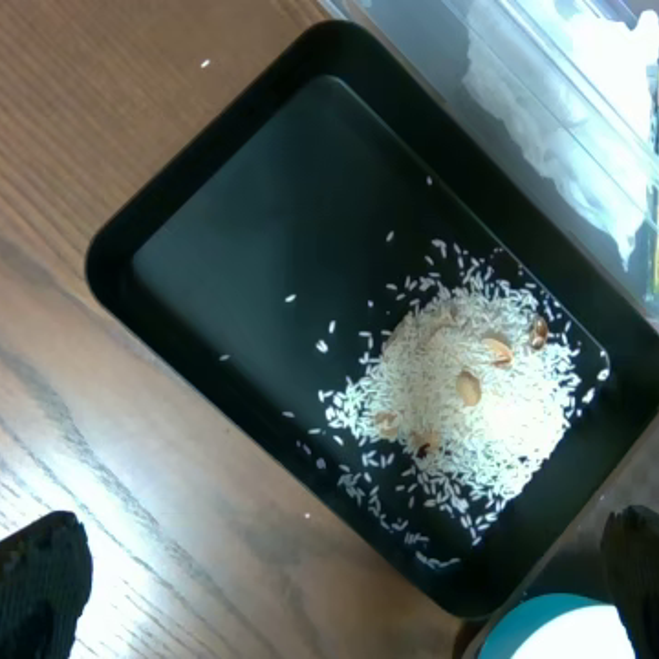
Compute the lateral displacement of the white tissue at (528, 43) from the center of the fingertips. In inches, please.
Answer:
3.3 inches right, approximately.
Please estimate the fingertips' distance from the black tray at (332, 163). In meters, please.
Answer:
Distance is 0.268 meters.
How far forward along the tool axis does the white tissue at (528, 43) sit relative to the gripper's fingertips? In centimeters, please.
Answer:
It's 22.3 centimeters.
